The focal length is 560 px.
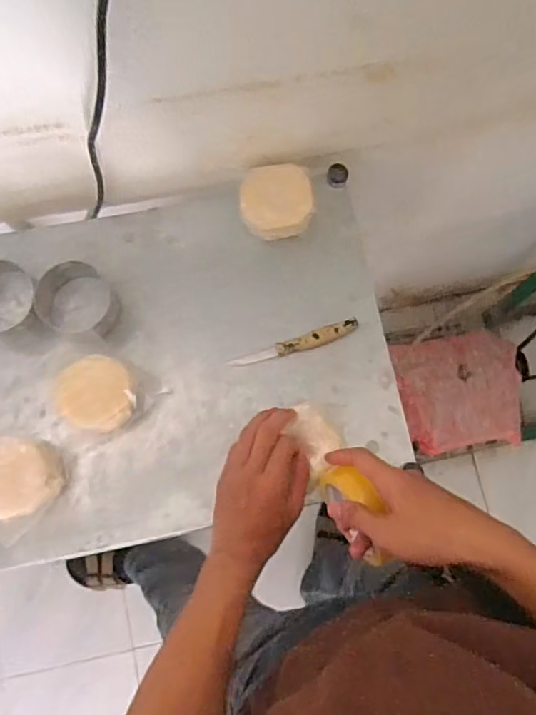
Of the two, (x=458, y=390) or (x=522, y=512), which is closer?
(x=458, y=390)

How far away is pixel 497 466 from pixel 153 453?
3.292 ft

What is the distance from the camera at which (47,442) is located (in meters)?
0.616

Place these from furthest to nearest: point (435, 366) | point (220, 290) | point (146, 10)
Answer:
point (435, 366)
point (220, 290)
point (146, 10)

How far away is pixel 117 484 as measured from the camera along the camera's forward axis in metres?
0.625

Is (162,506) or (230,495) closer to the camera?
(230,495)

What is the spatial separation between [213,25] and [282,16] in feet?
0.207

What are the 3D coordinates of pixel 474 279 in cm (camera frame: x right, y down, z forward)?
(46.3, -17.5, 124.6)

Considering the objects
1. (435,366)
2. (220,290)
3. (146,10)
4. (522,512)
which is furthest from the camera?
(522,512)

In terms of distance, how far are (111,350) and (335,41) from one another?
15.72 inches

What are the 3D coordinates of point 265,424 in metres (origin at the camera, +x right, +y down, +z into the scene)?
(-0.002, 0.067, 0.555)

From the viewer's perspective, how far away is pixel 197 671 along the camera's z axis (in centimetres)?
40.4

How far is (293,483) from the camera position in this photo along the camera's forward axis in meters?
0.553

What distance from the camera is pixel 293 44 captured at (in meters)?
0.535

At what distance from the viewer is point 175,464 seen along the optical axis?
634mm

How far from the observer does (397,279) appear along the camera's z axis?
1.273 m

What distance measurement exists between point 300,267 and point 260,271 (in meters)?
0.047

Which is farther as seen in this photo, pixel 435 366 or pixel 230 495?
pixel 435 366

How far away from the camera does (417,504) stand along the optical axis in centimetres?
44.3

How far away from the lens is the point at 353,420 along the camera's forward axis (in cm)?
63.4

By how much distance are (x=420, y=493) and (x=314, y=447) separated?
15.3 centimetres

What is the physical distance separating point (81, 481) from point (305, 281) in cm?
34.3

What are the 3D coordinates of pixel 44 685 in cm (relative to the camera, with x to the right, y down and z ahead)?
(-48.9, 72.0, 122.6)
